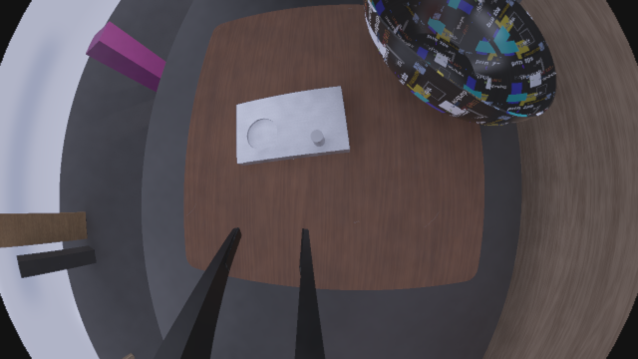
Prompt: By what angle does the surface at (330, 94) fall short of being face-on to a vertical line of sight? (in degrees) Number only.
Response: 0

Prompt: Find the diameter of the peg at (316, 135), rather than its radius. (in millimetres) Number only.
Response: 12

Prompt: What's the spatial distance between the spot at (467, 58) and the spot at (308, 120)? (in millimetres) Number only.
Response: 251

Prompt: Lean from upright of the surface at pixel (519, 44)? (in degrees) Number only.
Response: 15

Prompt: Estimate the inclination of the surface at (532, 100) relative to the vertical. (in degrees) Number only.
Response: 12

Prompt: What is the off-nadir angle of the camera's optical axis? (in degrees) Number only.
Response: 8

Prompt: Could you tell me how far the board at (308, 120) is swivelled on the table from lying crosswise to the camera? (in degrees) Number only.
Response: 6

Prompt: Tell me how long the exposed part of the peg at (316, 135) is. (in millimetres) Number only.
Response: 21

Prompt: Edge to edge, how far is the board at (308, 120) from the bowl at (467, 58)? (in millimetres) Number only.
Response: 56

